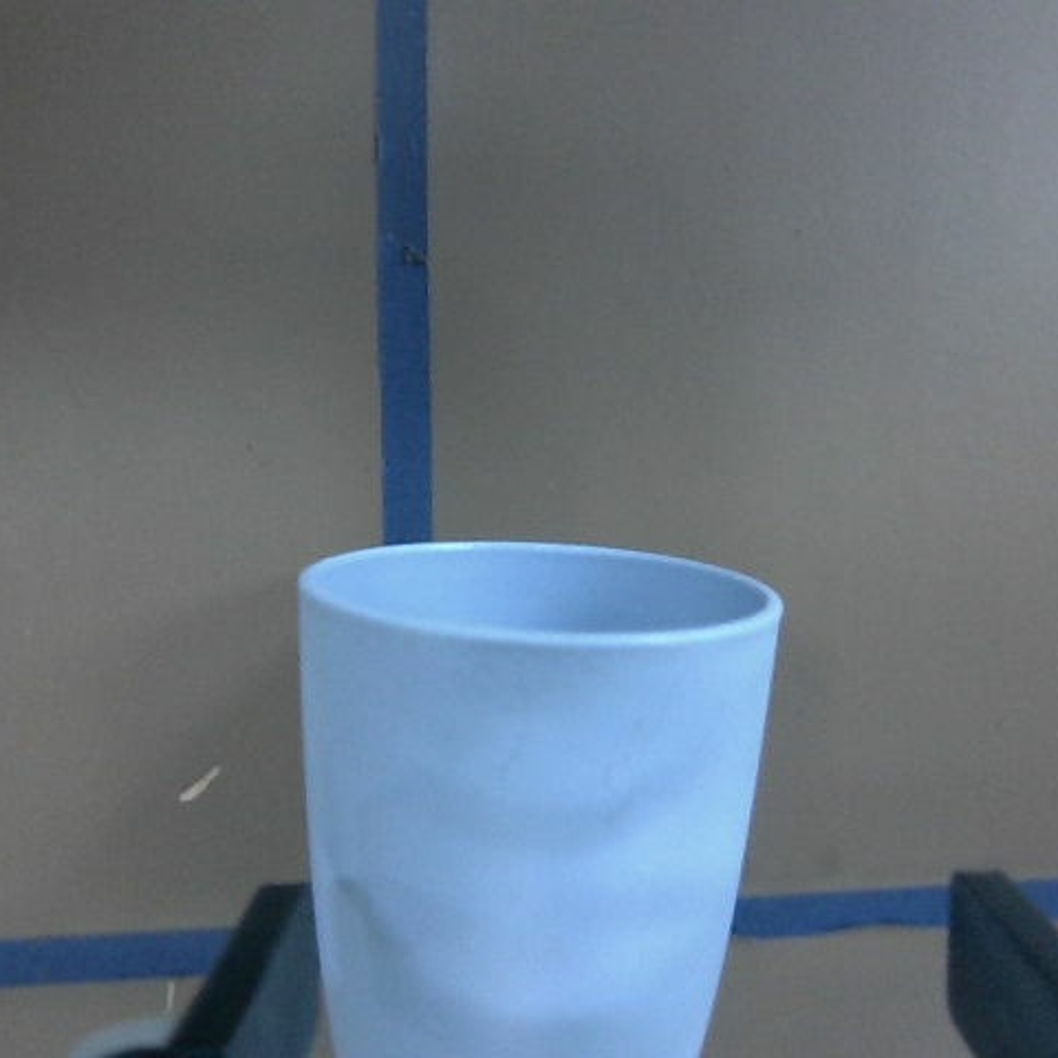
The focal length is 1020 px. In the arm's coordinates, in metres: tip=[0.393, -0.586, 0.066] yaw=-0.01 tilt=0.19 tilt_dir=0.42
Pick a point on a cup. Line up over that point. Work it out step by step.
Cup: at (536, 715)
Spot straight below the gripper: (625, 900)
Error right in the image ≈ -0.015 m
Error up in the image ≈ 0.033 m
Image right, in the arm's axes = (cos(yaw), sin(yaw)) = (cos(-0.01), sin(-0.01)) = (1.000, -0.010)
Image up, in the arm's axes = (-sin(yaw), cos(yaw)) = (0.010, 1.000)
Move = error right · image right + error up · image up = -0.015 · (1.000, -0.010) + 0.033 · (0.010, 1.000) = (-0.015, 0.033) m
Goal = tip + move = (0.393, -0.586) + (-0.015, 0.033) = (0.378, -0.553) m
Distance to move = √((-0.015)² + 0.033²) = 0.036 m
Already lined up (within 0.02 m)? 0.036 ≥ 0.02, so no
